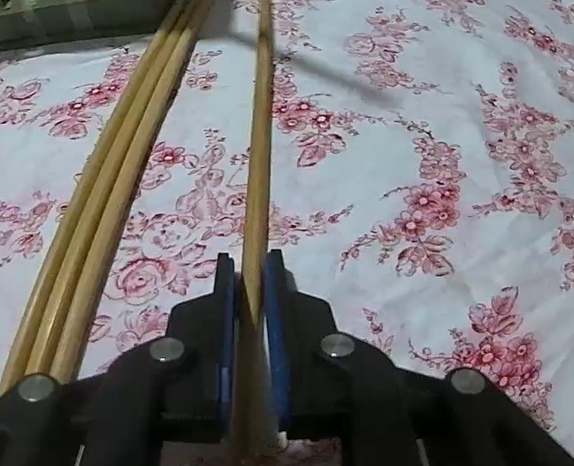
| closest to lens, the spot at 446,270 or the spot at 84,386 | The spot at 84,386 |
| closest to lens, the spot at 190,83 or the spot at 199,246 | The spot at 199,246 |
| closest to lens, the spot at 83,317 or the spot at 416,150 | The spot at 83,317 |
